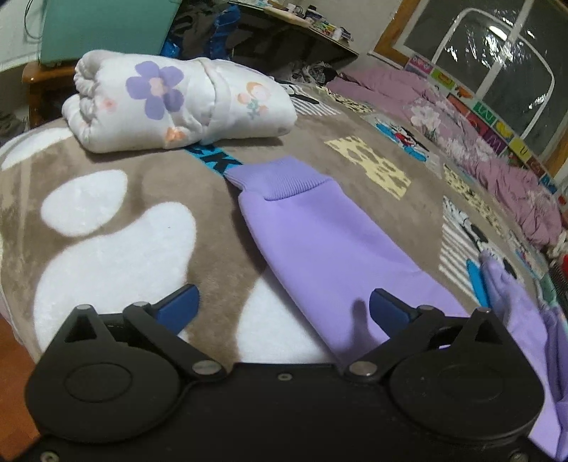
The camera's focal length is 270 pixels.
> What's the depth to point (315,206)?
21.1 cm
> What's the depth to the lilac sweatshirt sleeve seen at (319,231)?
20.0 cm
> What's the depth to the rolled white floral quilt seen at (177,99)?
19.2 cm
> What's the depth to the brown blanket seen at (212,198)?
19.2 cm
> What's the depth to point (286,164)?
22.6 cm
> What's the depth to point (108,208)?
14.7 cm
